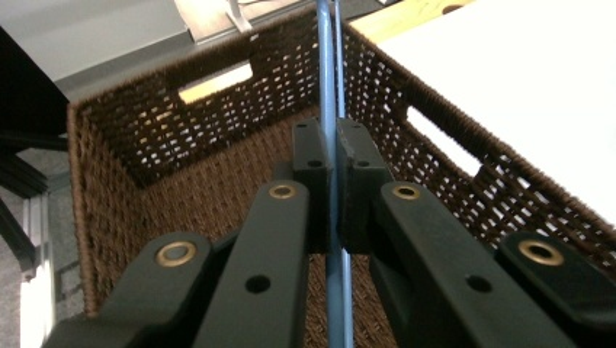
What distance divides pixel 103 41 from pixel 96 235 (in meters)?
1.799

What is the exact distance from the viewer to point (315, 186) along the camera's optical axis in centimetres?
8.9

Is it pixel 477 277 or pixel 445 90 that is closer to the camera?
pixel 477 277

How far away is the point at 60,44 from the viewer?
1.522 metres

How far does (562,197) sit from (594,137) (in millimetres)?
227

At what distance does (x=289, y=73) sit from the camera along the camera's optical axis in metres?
0.358

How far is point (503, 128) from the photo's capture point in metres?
0.355

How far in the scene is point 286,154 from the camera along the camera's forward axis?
0.353m

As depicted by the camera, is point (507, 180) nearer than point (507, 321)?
No

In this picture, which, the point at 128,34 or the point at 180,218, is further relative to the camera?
the point at 128,34

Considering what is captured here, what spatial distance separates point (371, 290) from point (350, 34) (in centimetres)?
23.3

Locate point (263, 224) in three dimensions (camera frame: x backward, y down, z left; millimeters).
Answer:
(-69, 11, 9)

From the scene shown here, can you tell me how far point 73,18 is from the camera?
147.2cm

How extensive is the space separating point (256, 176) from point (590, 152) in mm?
352

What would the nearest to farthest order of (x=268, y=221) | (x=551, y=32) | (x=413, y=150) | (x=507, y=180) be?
(x=268, y=221) < (x=507, y=180) < (x=413, y=150) < (x=551, y=32)

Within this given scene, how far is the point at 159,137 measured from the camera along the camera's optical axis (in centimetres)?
32.5

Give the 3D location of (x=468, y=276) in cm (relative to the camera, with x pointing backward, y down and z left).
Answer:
(-5.5, 1.8, -2.9)

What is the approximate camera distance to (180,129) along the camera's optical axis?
13.05 inches

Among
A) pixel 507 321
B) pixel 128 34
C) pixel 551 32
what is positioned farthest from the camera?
pixel 128 34

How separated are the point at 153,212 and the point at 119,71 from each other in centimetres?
173.0

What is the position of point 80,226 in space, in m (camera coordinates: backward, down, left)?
(-0.190, 0.033, 0.138)

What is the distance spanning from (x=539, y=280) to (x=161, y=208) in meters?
0.330

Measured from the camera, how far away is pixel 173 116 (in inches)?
12.49
